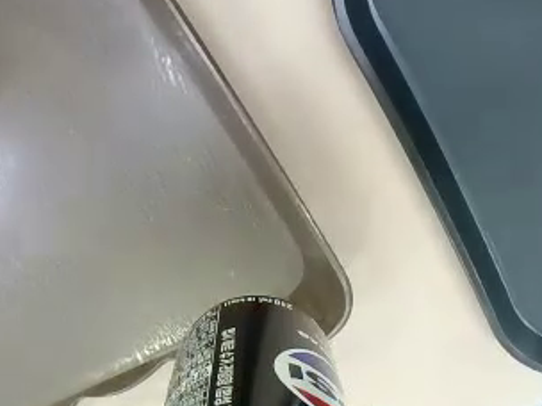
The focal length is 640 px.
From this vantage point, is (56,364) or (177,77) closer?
(177,77)

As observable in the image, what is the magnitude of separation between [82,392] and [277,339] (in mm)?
238

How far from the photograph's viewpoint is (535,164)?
283mm

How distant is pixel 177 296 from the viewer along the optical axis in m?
0.319

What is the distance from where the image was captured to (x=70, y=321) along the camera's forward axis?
0.329 m

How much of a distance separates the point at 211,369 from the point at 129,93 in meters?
0.173

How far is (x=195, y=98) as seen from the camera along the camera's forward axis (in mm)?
281

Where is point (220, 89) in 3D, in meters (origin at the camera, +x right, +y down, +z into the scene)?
(-0.022, -0.050, 0.279)

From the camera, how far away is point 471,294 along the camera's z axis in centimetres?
31.4

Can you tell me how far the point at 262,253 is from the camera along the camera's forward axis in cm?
30.8

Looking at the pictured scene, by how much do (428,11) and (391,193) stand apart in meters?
0.085

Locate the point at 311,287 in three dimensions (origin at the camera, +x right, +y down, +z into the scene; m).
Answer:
(0.020, 0.040, 0.307)

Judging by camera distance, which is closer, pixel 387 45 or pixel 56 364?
pixel 387 45

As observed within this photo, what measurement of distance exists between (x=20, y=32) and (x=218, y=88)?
0.094m

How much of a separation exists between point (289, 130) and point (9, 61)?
0.435 ft

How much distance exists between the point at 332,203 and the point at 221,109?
67 millimetres

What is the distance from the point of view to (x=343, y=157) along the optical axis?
0.290 meters

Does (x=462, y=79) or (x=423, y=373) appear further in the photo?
(x=423, y=373)

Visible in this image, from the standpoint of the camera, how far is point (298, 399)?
0.407 feet

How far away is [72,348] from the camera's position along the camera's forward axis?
0.336 meters

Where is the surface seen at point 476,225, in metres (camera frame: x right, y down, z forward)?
(0.098, 0.009, 0.295)
